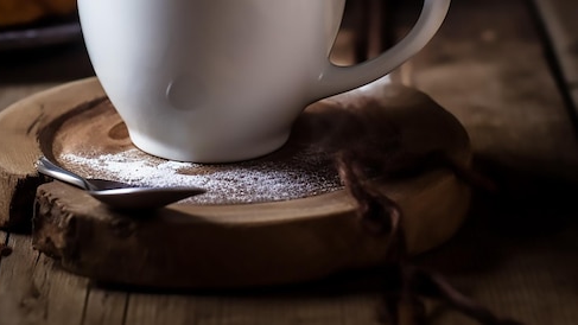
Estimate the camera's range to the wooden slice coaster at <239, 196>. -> 585 mm
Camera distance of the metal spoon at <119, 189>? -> 572 mm
